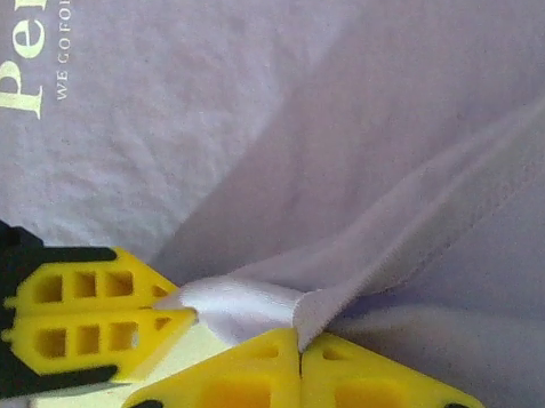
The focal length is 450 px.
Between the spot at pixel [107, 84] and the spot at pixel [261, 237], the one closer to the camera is the spot at pixel [261, 237].
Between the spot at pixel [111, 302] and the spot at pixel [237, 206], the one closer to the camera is the spot at pixel [111, 302].
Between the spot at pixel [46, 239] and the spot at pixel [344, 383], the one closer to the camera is the spot at pixel [344, 383].
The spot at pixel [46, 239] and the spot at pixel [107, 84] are 11.6 cm apart.
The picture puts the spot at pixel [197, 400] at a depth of 6.6 cm.
